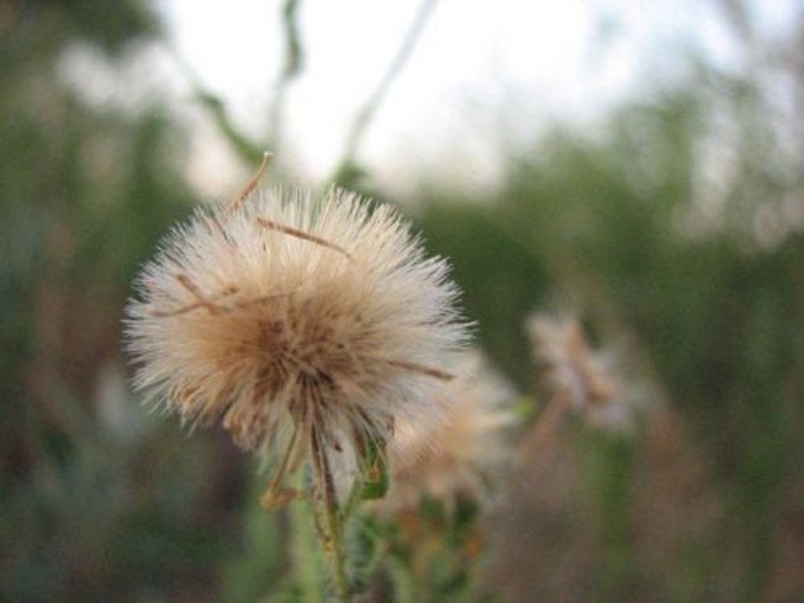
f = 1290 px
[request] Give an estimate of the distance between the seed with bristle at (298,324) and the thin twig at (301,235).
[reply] 0.2 in
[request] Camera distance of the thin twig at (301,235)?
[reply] 3.1 in
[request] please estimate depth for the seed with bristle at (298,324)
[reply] 3.1 in
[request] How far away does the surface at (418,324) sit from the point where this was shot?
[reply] 3.1 in
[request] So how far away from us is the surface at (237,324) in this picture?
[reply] 3.1 in
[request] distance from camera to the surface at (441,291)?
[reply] 3.1 in
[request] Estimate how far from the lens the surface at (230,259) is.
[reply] 3.1 in
